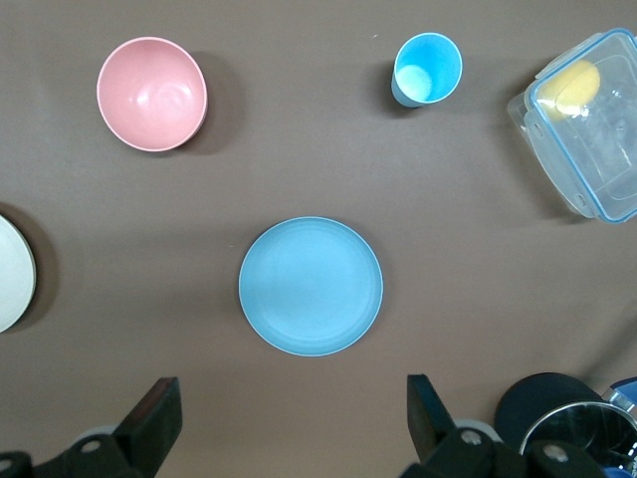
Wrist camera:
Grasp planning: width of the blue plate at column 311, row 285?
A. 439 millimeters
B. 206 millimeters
B.
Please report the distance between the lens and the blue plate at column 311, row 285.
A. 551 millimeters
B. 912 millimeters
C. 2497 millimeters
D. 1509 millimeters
A.
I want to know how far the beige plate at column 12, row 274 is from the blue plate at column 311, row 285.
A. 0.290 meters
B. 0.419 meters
B.
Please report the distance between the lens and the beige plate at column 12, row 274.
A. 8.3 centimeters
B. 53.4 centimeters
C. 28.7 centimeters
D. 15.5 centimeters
B.
